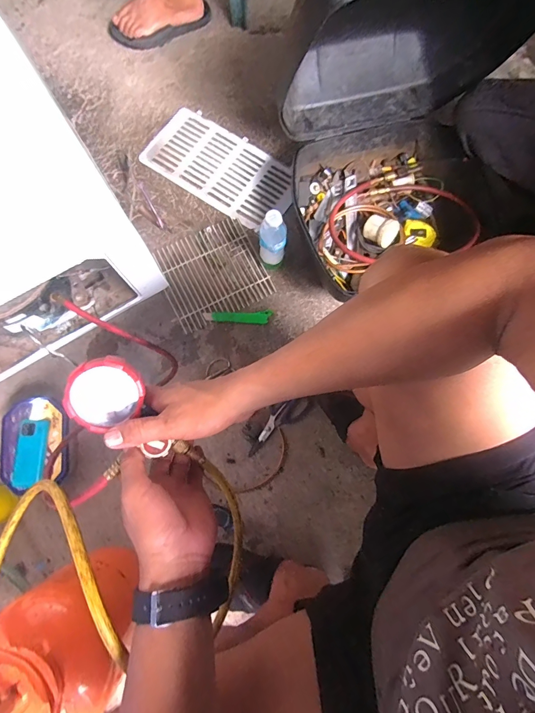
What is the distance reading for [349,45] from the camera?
71.7 cm

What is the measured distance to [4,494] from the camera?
0.680 meters

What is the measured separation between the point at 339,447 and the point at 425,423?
0.399 m

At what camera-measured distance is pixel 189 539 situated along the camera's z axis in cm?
30.5

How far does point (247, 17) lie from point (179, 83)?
0.300 meters

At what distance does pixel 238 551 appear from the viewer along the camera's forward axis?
1.500 feet

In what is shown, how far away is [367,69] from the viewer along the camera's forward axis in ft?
2.450

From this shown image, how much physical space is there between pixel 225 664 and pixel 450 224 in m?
0.956

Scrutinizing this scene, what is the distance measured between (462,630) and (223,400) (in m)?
0.263

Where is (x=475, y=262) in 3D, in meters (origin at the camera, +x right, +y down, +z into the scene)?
(0.146, -0.066, 0.246)

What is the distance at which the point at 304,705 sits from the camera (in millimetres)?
341

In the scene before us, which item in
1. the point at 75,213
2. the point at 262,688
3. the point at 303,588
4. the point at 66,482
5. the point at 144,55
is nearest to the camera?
the point at 262,688

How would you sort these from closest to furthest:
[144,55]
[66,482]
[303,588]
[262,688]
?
[262,688] → [303,588] → [66,482] → [144,55]

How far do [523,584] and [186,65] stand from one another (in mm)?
1294

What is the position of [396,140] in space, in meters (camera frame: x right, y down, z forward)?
(0.304, -0.508, 0.825)

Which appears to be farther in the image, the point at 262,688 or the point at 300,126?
the point at 300,126

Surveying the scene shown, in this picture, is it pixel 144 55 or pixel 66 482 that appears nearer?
pixel 66 482

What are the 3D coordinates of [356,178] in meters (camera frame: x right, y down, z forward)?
(0.209, -0.418, 0.824)

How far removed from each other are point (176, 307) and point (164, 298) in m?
0.035

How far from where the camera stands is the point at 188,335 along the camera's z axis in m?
0.810

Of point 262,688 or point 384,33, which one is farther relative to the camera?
point 384,33

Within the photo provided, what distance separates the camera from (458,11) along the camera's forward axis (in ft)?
2.153

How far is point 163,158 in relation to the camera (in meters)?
0.906
